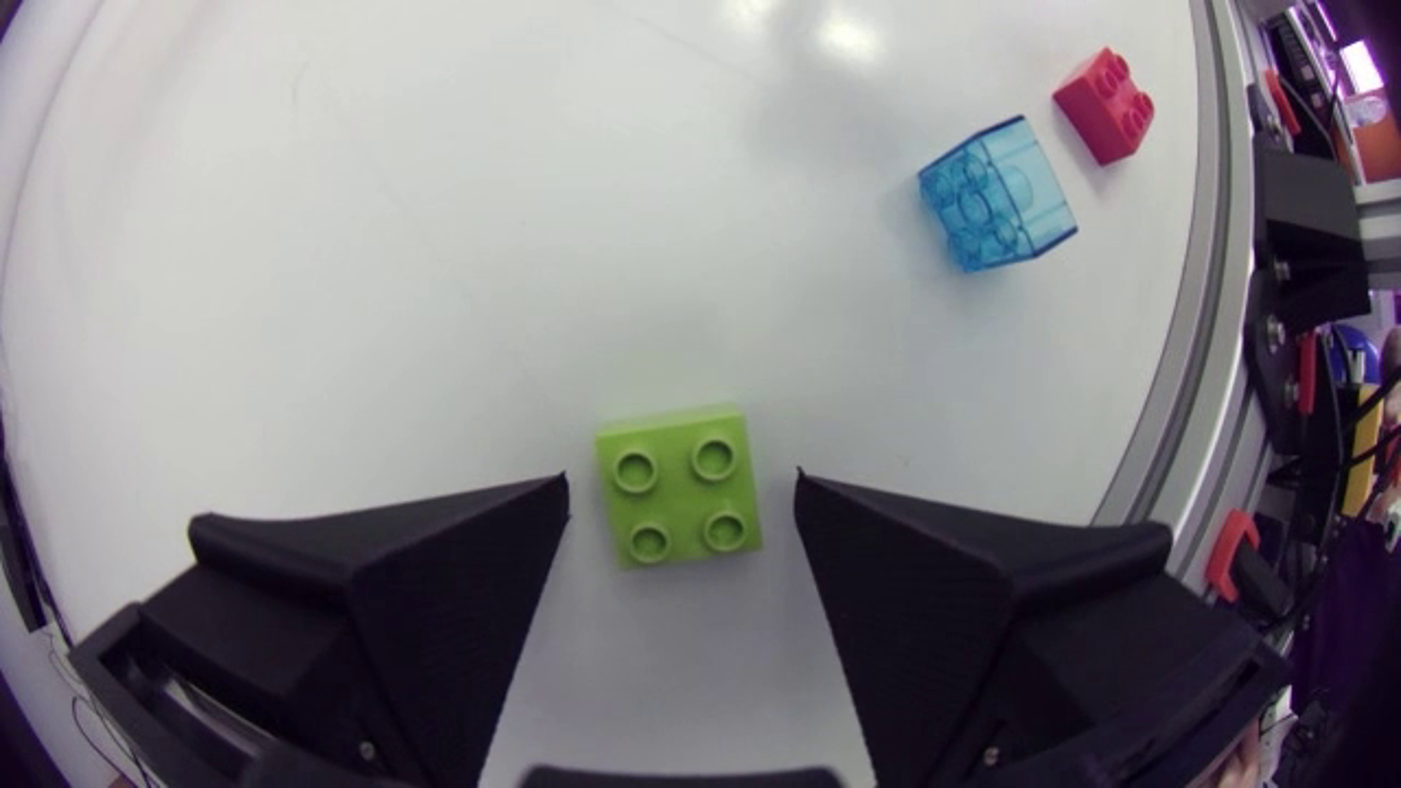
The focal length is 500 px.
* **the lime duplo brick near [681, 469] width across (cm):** 3.2
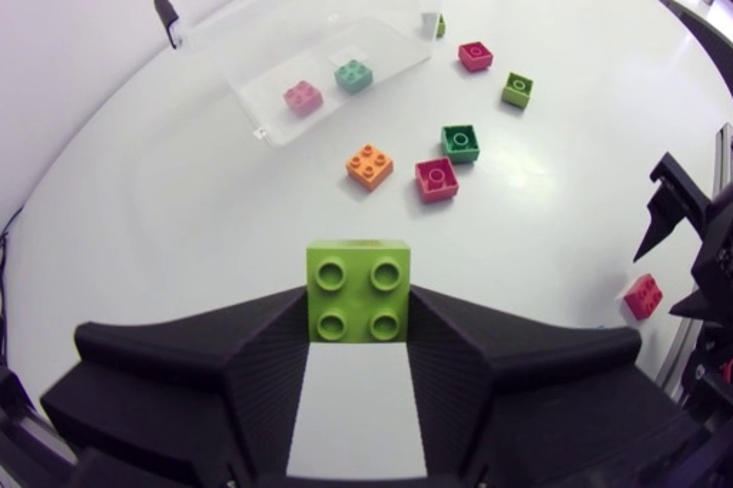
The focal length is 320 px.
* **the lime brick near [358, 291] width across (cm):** 3.1
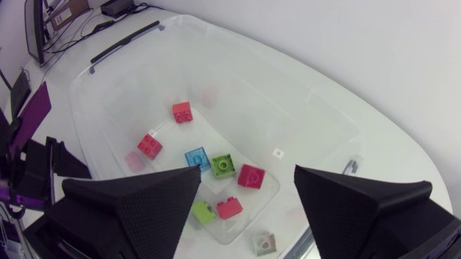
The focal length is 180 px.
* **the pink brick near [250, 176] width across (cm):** 3.6
